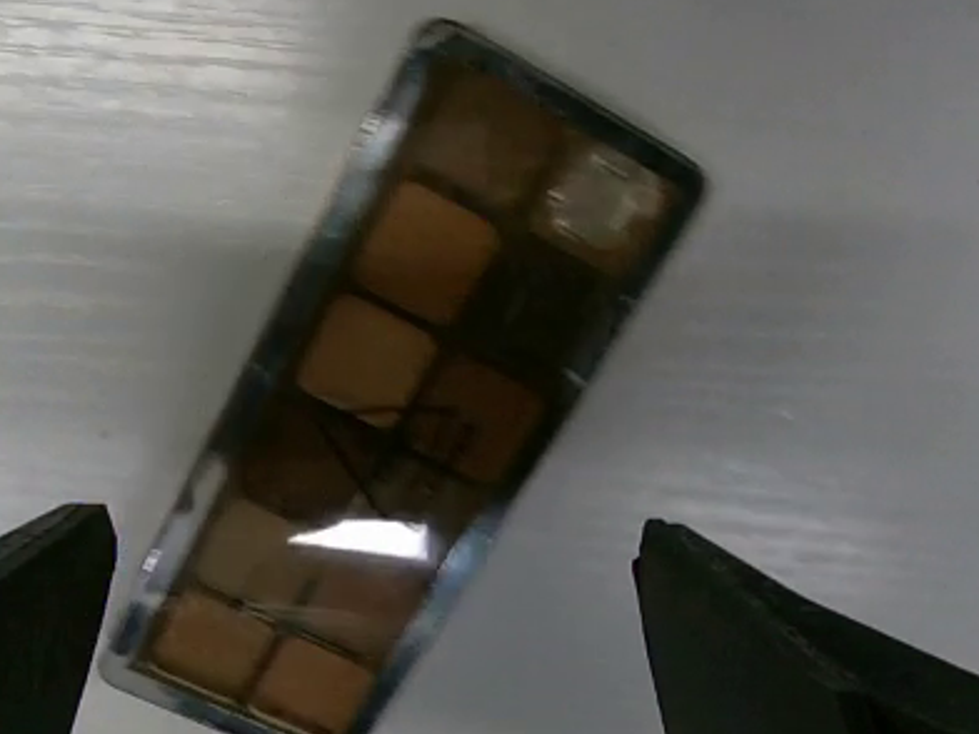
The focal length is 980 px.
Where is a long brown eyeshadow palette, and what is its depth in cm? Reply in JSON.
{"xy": [503, 218], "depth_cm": 16.0}
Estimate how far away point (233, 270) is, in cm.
16.6
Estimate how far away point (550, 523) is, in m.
0.183
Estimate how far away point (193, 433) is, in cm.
17.6
